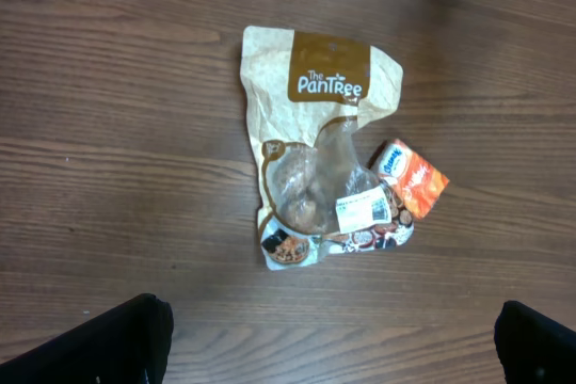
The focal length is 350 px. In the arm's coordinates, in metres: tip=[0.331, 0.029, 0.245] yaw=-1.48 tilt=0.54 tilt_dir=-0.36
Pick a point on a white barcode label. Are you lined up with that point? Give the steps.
White barcode label: at (363, 208)
Spot straight below the gripper: (263, 235)
Error right in the image ≈ 0.083 m
Error up in the image ≈ 0.027 m
Image right, in the arm's axes = (cos(yaw), sin(yaw)) = (cos(-1.48), sin(-1.48)) = (0.091, -0.996)
Image up, in the arm's axes = (-sin(yaw), cos(yaw)) = (0.996, 0.091)
Move = error right × image right + error up × image up = 0.083 × (0.091, -0.996) + 0.027 × (0.996, 0.091) = (0.034, -0.080) m
Target = tip + move = (0.331, 0.029) + (0.034, -0.080) = (0.365, -0.051) m
Length of the move = √(0.034² + (-0.080)²) = 0.087 m
Lined up (within 0.02 m)? 0.087 ≥ 0.02, so no
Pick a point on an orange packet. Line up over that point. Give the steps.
Orange packet: at (417, 181)
Spot straight below the gripper: (263, 235)
Error right in the image ≈ 0.150 m
Error up in the image ≈ 0.054 m
Image right, in the arm's axes = (cos(yaw), sin(yaw)) = (cos(-1.48), sin(-1.48)) = (0.091, -0.996)
Image up, in the arm's axes = (-sin(yaw), cos(yaw)) = (0.996, 0.091)
Move = error right × image right + error up × image up = 0.150 × (0.091, -0.996) + 0.054 × (0.996, 0.091) = (0.067, -0.144) m
Target = tip + move = (0.331, 0.029) + (0.067, -0.144) = (0.398, -0.115) m
Length of the move = √(0.067² + (-0.144)²) = 0.159 m
Lined up to begin with (within 0.02 m)? 0.159 ≥ 0.02, so no
